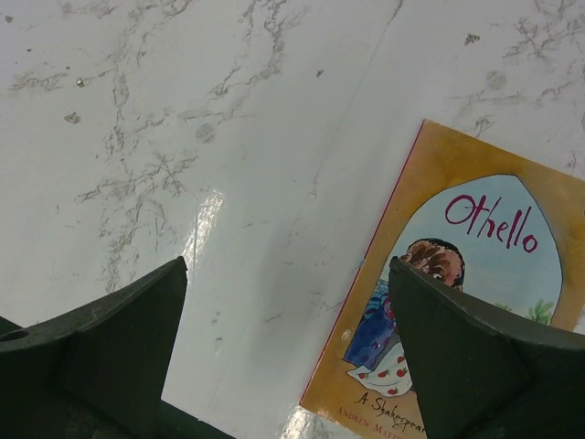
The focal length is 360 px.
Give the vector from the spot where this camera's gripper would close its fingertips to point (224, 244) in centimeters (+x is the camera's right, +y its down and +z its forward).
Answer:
(-4.1, -0.5, 8.4)

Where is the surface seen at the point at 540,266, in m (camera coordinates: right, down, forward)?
(0.153, 0.028, 0.217)

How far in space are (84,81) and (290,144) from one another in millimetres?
149

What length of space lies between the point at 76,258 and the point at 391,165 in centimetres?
21.7

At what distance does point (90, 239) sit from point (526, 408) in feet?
0.810

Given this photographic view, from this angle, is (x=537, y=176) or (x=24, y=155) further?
(x=24, y=155)

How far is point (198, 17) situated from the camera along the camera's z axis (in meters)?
0.243

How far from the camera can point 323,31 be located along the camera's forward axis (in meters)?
0.239

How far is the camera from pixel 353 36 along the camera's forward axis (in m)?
0.238

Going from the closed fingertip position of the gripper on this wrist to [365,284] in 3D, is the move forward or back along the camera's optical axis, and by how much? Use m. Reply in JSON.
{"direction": "forward", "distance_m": 0.076}

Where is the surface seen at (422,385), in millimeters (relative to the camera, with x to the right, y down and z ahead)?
(42, 52, 112)

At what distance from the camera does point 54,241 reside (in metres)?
0.237

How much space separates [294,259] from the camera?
0.231m

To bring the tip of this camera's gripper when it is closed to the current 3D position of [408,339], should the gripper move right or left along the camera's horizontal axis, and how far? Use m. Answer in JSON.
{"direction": "right", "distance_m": 0.043}

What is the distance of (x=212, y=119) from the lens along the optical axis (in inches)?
9.38

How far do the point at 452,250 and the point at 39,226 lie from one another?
0.271 metres

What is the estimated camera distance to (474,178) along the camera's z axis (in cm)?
22.4

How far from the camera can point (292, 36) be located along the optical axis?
0.240 m

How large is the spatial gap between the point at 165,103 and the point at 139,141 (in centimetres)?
3.1

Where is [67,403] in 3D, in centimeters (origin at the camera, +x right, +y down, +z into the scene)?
(-4.5, 3.7, 7.1)

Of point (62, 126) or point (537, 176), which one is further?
point (62, 126)

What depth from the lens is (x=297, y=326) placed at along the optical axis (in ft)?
0.747

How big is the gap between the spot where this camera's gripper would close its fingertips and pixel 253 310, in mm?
91

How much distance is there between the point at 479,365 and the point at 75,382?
87mm
